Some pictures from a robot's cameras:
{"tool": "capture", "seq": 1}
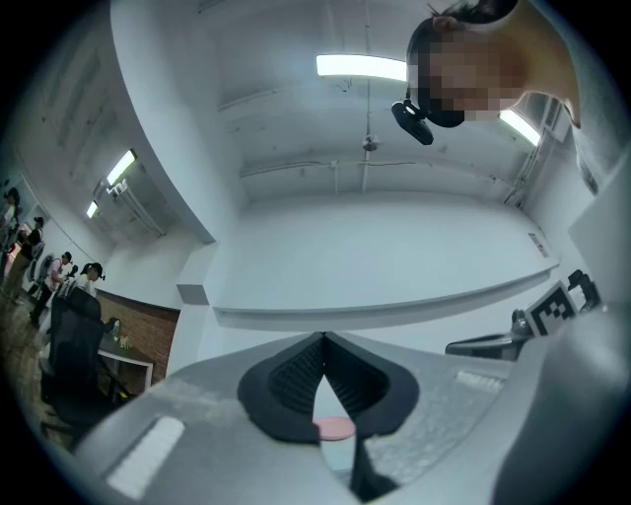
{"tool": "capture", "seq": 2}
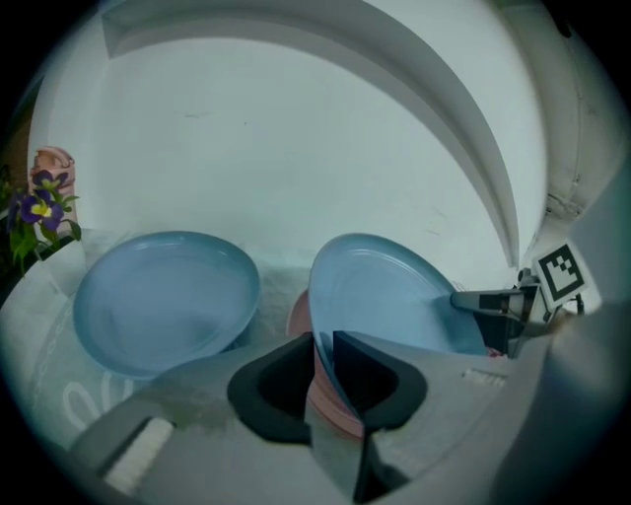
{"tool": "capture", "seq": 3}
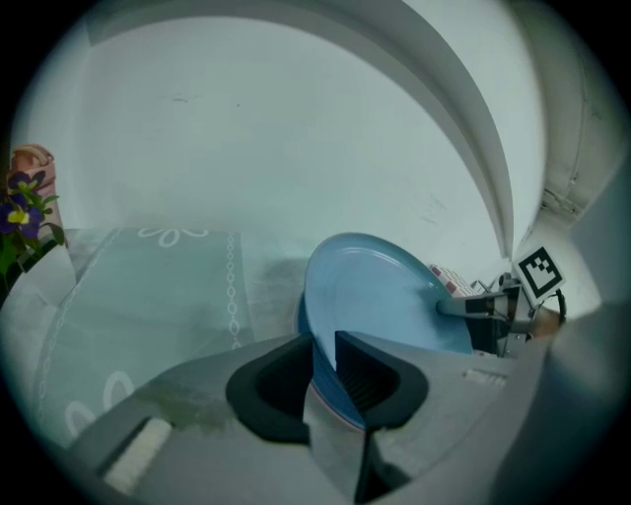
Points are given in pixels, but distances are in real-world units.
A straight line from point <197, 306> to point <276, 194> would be 1.2 feet long.
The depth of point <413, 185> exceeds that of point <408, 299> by 1.1 feet.
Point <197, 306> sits 0.5 feet from the camera.
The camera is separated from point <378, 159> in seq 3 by 1.4 feet.
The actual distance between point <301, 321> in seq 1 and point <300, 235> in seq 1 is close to 2.8 feet.
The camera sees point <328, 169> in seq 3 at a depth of 1.3 feet.
